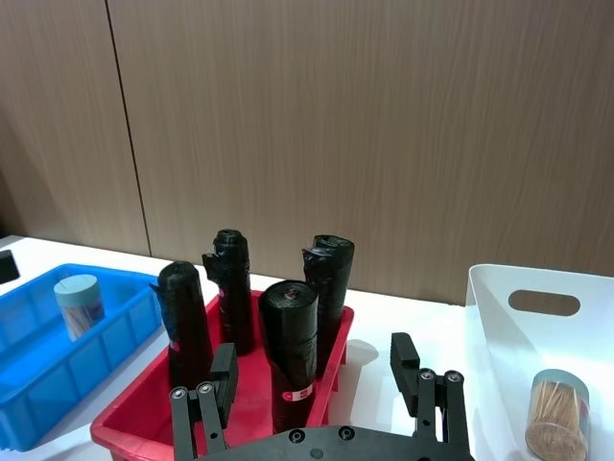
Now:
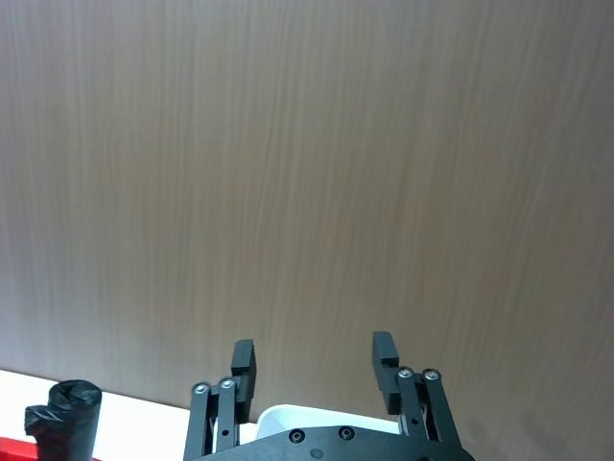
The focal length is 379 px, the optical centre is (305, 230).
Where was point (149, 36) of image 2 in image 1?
out of view
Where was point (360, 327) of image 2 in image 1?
[544, 201]
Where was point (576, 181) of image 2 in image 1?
out of view
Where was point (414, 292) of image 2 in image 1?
[605, 160]
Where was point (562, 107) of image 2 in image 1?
out of view
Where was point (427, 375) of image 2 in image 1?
on the gripper
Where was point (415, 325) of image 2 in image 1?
[604, 193]
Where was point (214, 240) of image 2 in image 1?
[401, 133]
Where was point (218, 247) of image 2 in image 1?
[405, 139]
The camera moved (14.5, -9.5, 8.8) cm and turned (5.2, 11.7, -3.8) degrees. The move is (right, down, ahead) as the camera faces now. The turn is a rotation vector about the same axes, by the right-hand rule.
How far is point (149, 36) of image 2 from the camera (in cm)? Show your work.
Match in image 1: out of view, so can't triangulate
Depth ≈ 41.7 cm
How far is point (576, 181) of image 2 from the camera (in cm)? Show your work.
Match in image 1: out of view, so can't triangulate
Depth ≈ 39.7 cm
